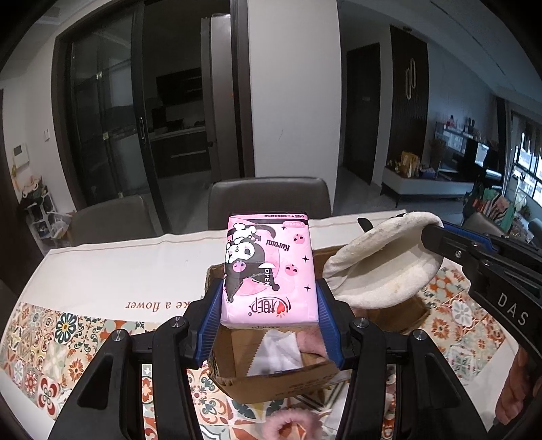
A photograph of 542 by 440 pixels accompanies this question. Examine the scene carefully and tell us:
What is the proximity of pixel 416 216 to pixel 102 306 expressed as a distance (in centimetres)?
55.8

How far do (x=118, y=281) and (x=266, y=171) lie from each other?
1118mm

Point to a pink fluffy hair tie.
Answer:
(289, 419)

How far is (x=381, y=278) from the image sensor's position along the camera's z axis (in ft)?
0.443

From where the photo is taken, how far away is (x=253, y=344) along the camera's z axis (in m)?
0.292

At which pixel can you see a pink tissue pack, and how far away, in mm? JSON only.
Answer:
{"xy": [269, 270], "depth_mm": 108}

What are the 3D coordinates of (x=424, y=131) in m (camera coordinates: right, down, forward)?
(2.063, -1.306, 1.936)

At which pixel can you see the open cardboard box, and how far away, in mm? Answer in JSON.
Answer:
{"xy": [280, 378], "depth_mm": 141}

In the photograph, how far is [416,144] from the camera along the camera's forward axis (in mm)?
2048

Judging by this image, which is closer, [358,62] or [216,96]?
[216,96]

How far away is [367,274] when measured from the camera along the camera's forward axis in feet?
0.471

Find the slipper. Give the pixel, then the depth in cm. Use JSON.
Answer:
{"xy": [382, 267], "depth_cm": 13.6}

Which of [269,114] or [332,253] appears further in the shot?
[269,114]

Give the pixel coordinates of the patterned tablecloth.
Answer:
[61, 334]

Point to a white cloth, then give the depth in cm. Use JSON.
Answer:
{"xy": [274, 355], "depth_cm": 27.2}

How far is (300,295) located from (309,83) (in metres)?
1.334

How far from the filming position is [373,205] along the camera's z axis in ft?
7.118

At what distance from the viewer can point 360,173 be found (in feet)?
9.413

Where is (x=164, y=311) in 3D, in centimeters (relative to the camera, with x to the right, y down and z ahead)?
(-20.3, 16.0, 35.0)

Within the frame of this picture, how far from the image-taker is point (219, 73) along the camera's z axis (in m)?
1.060

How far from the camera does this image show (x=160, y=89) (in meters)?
2.401

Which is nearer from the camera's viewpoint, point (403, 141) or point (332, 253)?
point (332, 253)

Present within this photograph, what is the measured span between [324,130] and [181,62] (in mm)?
2712
